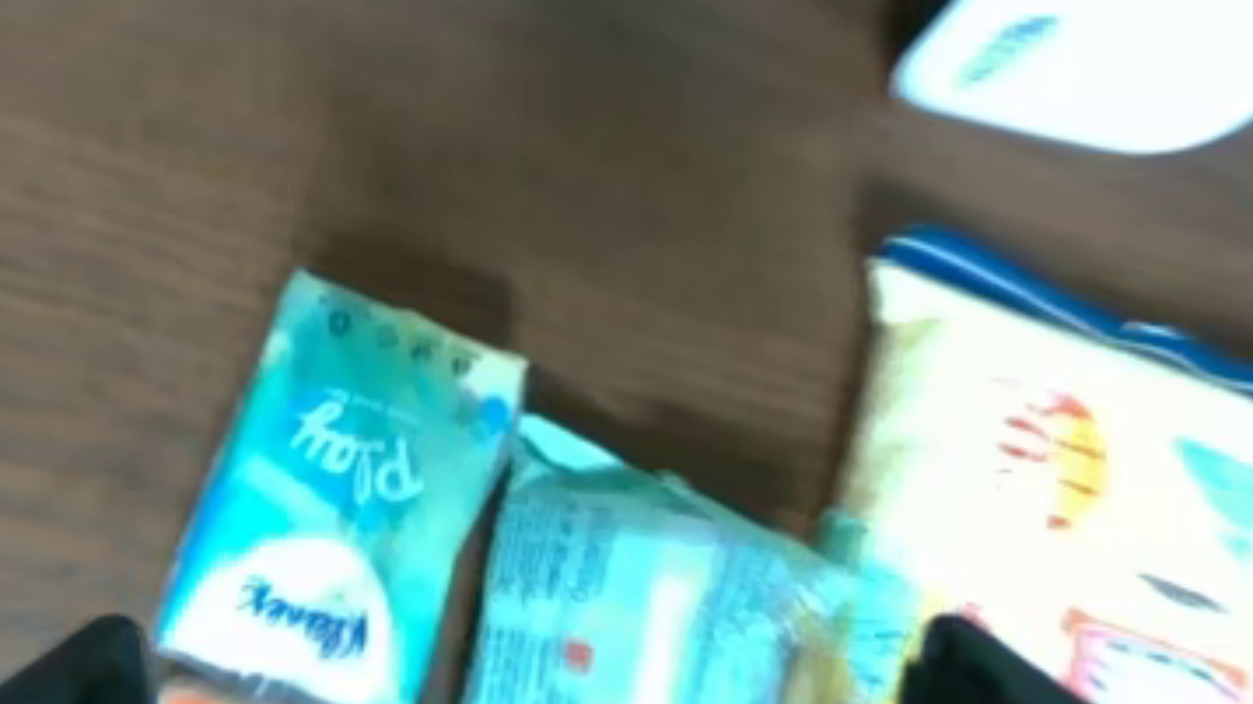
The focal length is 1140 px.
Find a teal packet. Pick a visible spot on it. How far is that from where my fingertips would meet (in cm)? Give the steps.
Where the fingertips would meet: at (508, 685), depth ≈ 9.5 cm
Teal packet: at (358, 460), depth ≈ 21.6 cm
Forward = object depth − fingertip depth = 21.6 − 9.5 = 12.1 cm
Right of the fingertips ≈ -3.0 cm
Down from the fingertips ≈ 0.0 cm
Distance = √(forward² + right² + down²) = √(12.1² + (-3.0)² + 0.0²) = 12.5 cm
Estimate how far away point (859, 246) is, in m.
0.279
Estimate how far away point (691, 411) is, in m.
0.262
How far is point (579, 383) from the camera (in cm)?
25.8
